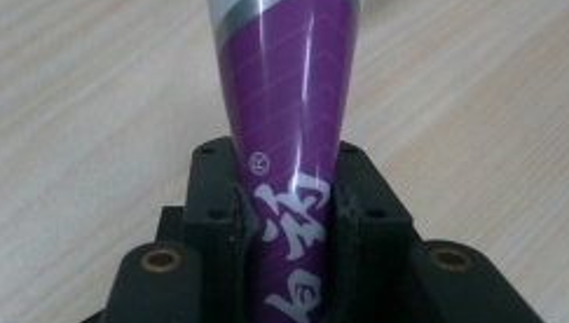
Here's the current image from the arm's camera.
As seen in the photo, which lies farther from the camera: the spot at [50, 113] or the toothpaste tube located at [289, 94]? the spot at [50, 113]
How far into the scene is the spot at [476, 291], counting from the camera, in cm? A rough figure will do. 7 centimeters
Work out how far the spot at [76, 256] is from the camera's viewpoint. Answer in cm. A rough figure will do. 16 centimeters
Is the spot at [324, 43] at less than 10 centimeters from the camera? yep
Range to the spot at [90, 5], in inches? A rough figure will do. 7 inches
